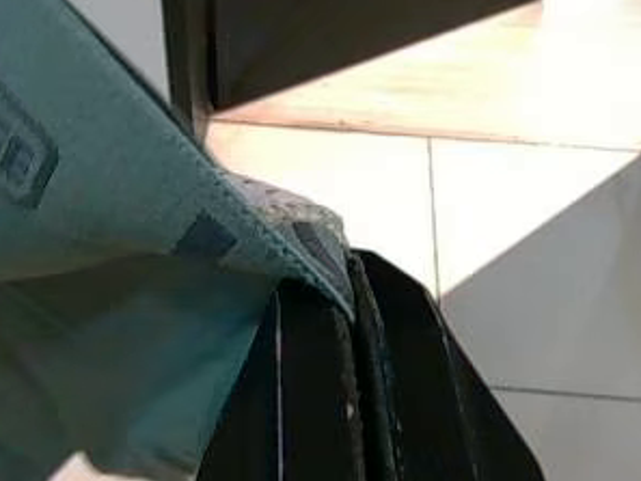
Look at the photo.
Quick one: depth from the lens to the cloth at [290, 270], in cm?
About 9.2 cm.

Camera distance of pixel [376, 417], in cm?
About 7.9 cm.

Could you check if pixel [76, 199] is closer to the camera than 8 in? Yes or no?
Yes.

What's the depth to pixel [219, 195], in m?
About 0.095 m.

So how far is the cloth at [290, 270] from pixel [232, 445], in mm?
About 21 mm.

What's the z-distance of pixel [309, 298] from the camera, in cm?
About 8.8 cm.

